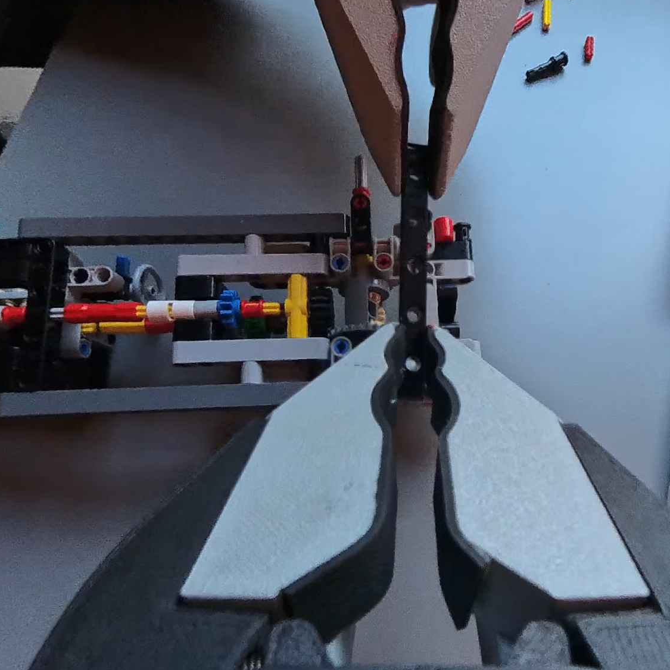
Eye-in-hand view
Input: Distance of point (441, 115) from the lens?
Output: Approximately 14.8 cm.
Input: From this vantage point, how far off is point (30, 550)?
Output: Approximately 20.4 cm.
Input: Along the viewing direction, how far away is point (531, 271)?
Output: Approximately 21.8 cm.
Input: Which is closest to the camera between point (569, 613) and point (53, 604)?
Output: Point (569, 613).
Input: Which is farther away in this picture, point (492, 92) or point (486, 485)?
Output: Point (492, 92).
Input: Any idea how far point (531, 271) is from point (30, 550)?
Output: Approximately 23.9 cm.
